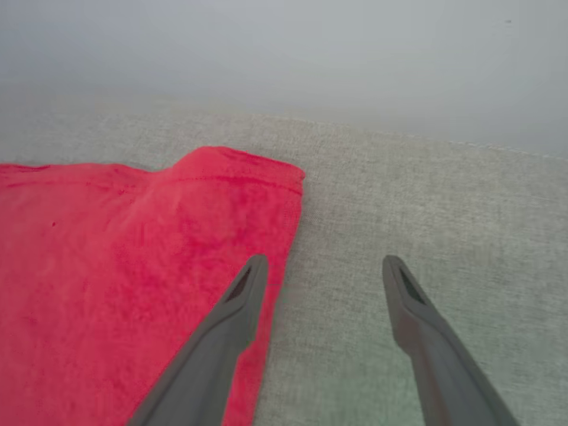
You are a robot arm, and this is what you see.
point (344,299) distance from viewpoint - 5.7 inches.
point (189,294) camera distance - 6.0 inches.
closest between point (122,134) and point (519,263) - Point (519,263).
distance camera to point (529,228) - 5.7 inches.
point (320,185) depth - 6.8 inches.
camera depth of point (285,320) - 5.7 inches.
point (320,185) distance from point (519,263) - 4.5 inches.
